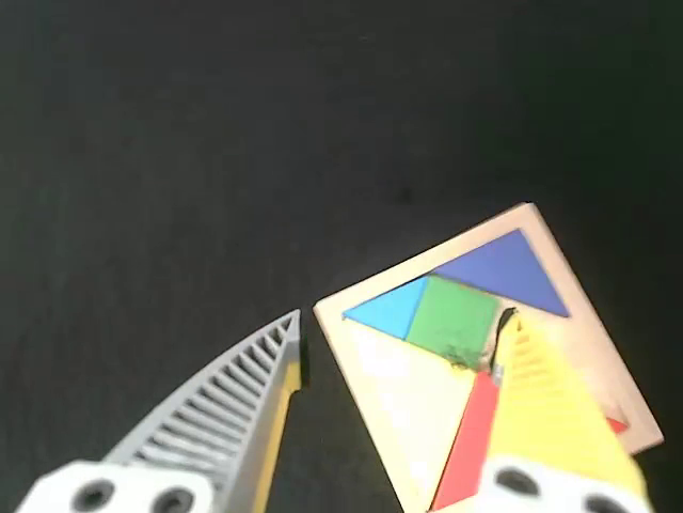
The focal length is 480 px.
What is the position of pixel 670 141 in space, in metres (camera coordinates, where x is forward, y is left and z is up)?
(0.235, -0.165, 0.052)

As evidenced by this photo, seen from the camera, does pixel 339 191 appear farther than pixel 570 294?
Yes

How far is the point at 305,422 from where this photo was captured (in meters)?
0.246

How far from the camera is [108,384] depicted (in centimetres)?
26.7

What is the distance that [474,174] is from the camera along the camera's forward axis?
0.248 meters

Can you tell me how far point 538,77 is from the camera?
248 millimetres

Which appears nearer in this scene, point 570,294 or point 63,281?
point 570,294

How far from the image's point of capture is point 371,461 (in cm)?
23.8

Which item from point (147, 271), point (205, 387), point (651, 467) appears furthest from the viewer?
point (147, 271)

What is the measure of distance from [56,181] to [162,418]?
0.814 ft

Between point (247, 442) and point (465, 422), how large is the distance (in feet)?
0.563

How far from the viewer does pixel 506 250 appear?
0.778 ft

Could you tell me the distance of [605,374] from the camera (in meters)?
0.225

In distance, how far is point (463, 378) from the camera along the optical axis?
0.233 metres

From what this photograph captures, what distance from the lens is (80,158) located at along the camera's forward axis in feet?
0.942

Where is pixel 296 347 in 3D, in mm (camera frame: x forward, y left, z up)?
(120, 8, -24)

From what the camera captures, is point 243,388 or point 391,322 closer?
point 243,388

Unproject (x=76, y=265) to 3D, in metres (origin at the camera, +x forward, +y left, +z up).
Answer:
(0.280, 0.146, -0.009)

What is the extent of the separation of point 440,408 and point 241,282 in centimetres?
12.0

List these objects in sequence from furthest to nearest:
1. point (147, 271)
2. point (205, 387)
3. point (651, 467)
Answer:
point (147, 271), point (651, 467), point (205, 387)

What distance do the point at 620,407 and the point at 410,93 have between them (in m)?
0.182

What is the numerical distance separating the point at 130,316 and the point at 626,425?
0.831ft

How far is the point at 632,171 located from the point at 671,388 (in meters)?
0.103
